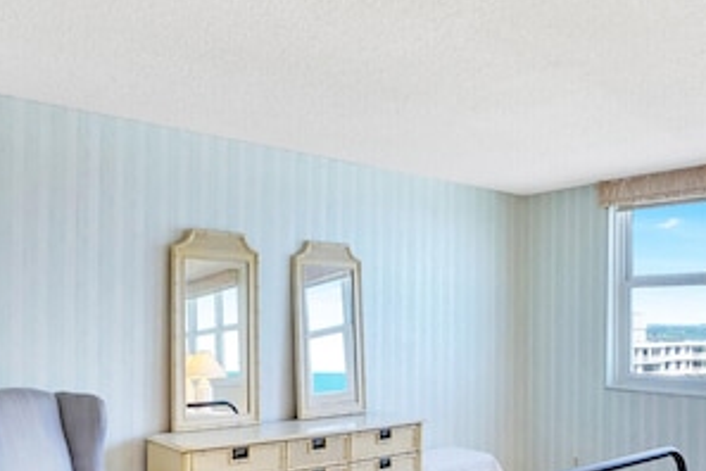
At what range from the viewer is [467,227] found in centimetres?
534

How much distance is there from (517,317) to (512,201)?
3.19 ft

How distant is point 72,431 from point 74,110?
1.60 m

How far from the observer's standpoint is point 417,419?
4251mm

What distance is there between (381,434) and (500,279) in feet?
6.39

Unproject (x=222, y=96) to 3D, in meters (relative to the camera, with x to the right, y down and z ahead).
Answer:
(-0.59, -0.65, 3.50)

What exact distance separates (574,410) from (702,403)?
1.05 metres

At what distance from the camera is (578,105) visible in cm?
331

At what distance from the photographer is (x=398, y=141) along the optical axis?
13.6 ft

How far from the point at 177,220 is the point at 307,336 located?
1.06 m

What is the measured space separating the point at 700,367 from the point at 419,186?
238 centimetres

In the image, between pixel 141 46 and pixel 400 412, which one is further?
pixel 400 412

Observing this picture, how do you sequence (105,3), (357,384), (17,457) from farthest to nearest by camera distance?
(357,384) > (17,457) > (105,3)

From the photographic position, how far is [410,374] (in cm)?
490

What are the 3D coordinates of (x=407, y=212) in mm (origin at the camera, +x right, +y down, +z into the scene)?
(428, -150, 5022)

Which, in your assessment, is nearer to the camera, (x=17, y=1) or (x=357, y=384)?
(x=17, y=1)

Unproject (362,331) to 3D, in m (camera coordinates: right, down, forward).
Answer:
(0.09, 0.66, 4.65)

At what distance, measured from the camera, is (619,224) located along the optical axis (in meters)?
5.02

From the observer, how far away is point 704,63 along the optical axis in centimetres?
268

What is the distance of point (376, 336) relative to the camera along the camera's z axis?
15.6 ft

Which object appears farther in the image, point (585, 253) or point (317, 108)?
point (585, 253)

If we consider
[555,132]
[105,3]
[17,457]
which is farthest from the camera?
[555,132]

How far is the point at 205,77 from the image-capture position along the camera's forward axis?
325cm
